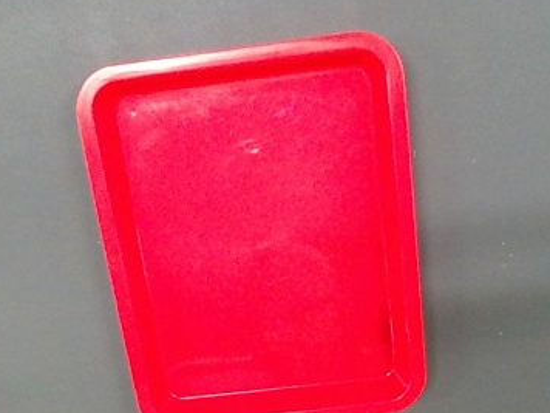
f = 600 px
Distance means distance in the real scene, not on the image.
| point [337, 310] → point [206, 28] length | 270 mm |
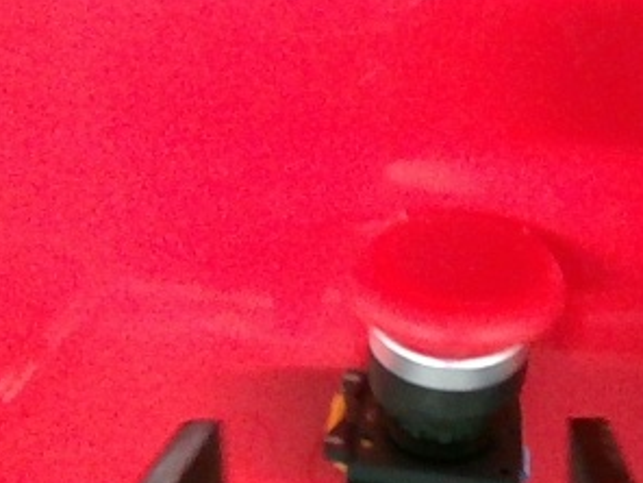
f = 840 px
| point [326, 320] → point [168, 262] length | 35 mm |
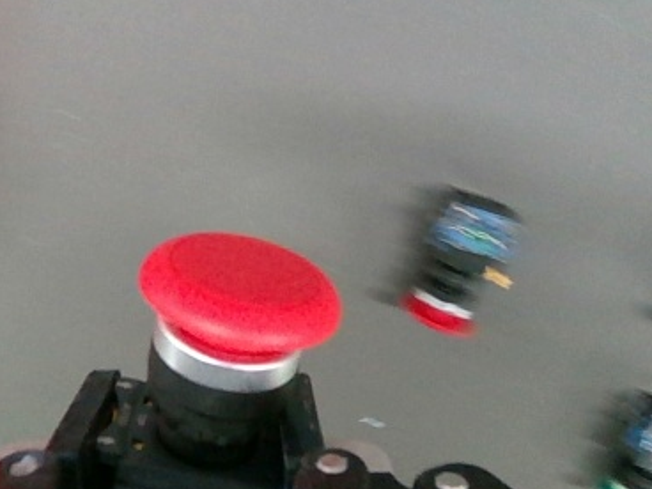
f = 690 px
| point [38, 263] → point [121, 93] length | 125 mm |
